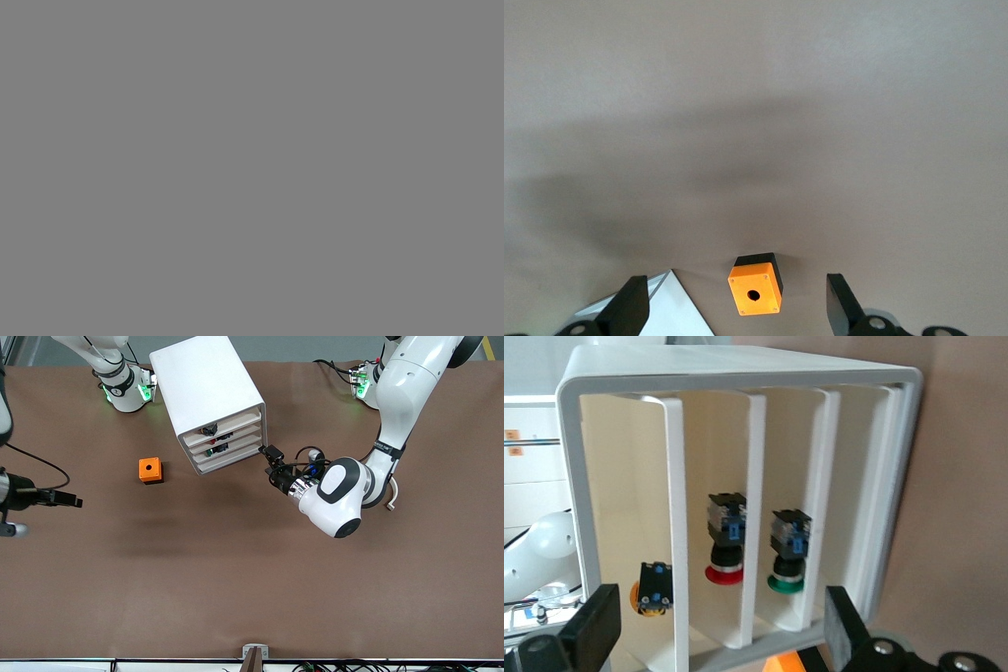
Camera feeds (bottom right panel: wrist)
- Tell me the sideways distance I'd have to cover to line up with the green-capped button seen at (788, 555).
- 5.1 centimetres right
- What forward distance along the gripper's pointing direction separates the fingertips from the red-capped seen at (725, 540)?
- Around 16.5 centimetres
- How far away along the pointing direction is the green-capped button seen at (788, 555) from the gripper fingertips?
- Around 19.6 centimetres
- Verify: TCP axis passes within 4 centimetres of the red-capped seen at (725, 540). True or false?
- True
